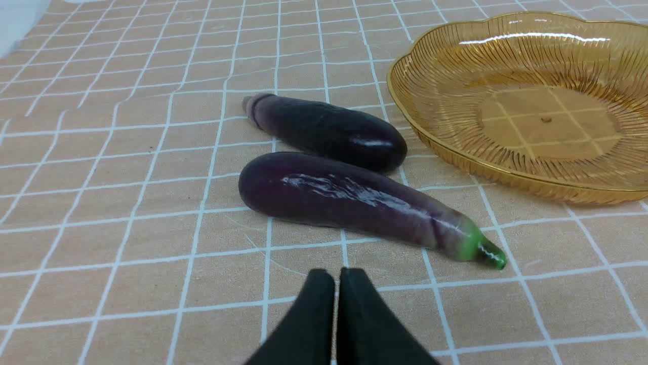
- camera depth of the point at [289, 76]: 45.6 cm
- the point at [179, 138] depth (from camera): 38.9 cm
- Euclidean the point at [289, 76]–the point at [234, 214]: 19.0 cm
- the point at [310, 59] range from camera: 48.1 cm
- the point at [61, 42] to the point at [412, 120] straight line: 46.6 cm
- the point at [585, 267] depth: 26.6 cm
